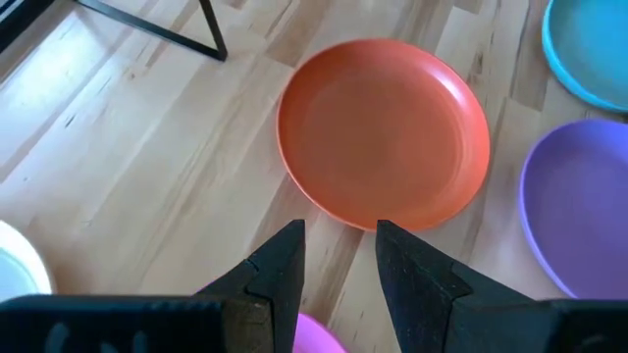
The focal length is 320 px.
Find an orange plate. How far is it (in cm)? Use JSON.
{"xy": [382, 132], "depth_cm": 31.7}
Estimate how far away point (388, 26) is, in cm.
37.4
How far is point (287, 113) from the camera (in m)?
0.298
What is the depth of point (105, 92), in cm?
31.8
